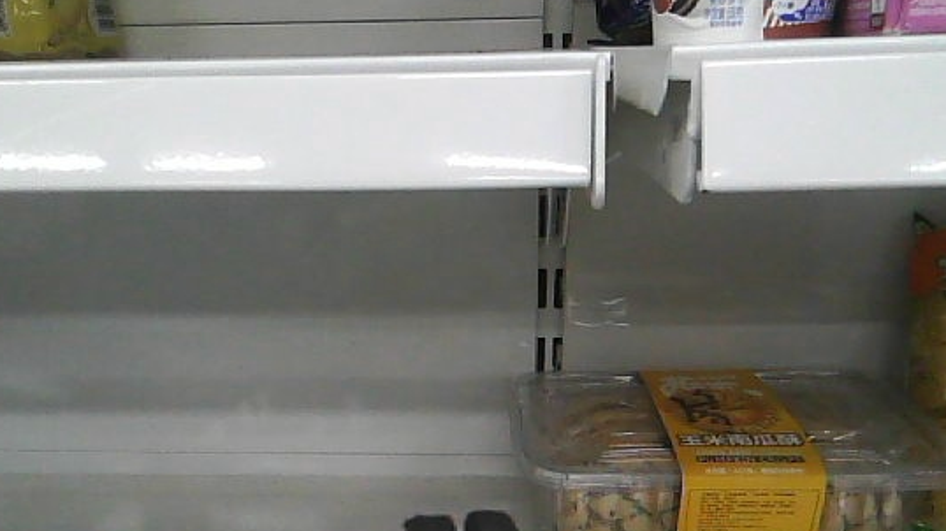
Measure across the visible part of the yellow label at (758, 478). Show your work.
Actual span ~ 7.1 cm
Endpoints: (683, 488), (823, 470)
Apparent span = sqrt((823 - 683)**2 + (488 - 470)**2) = 141 px
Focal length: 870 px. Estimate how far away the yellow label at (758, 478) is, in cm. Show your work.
Depth = focal length * actual span / apparent span = 870 * 7.1 / 141 = 43.8 cm
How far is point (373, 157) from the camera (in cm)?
21.6
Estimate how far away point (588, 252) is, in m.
0.583
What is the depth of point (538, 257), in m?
0.587
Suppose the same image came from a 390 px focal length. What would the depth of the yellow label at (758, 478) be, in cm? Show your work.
Depth = focal length * actual span / apparent span = 390 * 7.1 / 141 = 19.6 cm
